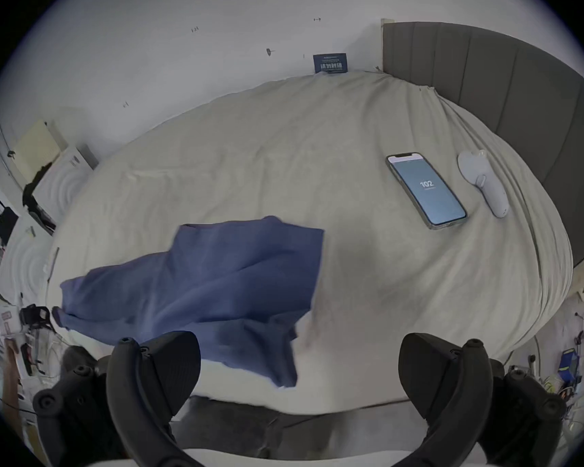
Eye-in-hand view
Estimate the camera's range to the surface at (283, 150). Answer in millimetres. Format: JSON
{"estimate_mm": 337}
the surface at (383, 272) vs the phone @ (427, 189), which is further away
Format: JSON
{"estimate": "phone @ (427, 189)"}
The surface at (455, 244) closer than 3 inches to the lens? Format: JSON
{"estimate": false}
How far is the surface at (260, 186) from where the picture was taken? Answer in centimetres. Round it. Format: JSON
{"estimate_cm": 29}
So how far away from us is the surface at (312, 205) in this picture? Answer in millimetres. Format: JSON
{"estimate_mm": 252}
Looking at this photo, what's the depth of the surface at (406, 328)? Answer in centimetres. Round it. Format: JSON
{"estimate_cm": 15}
